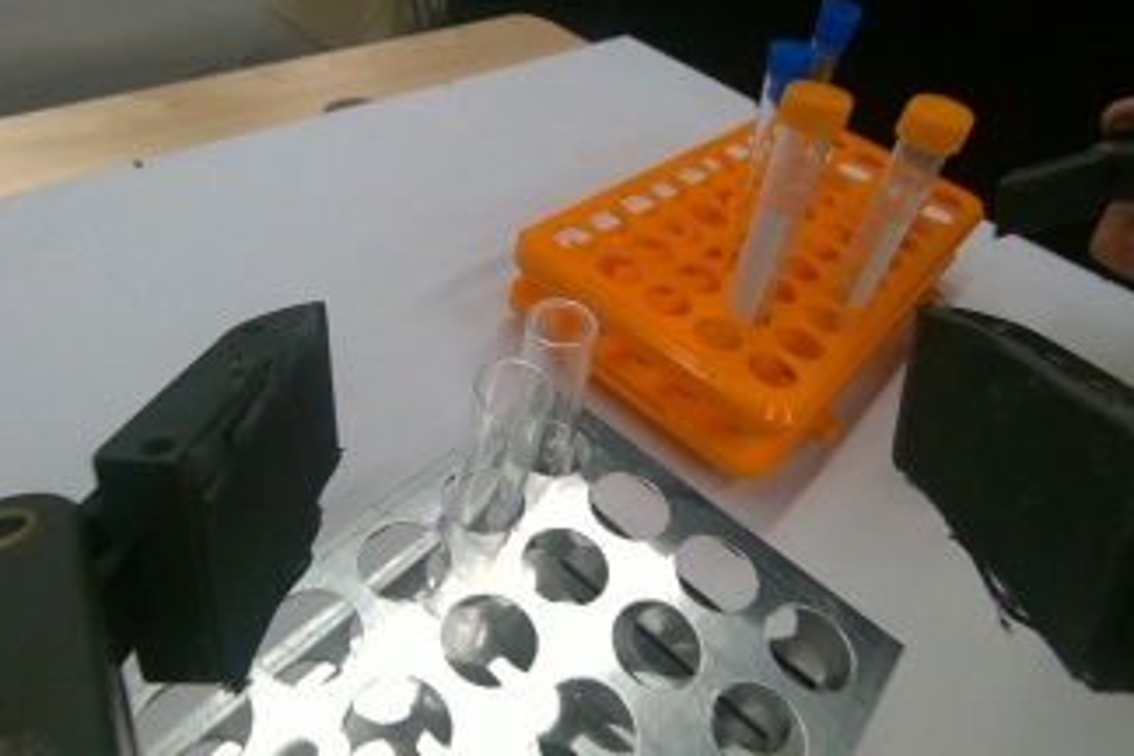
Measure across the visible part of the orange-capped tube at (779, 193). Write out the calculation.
True size ≈ 8.0 cm
Opposite edges: (732, 306), (824, 86)
Size in pixels = √((824 − 732)² + (306 − 86)²) = 238 px
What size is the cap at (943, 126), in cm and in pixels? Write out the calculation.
True size ≈ 1.9 cm
Opposite edges: (908, 109), (965, 137)
Size in pixels = √((965 − 908)² + (137 − 109)²) = 64 px
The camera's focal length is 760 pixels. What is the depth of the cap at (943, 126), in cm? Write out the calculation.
Distance = focal length × true size / size in pixels = 760 × 1.9 / 64 = 22.6 cm
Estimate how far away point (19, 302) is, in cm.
27.9
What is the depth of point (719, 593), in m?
0.247
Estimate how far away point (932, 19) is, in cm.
97.3
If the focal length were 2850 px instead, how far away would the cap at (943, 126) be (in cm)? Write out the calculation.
Distance = focal length × true size / size in pixels = 2850 × 1.9 / 64 = 84.6 cm
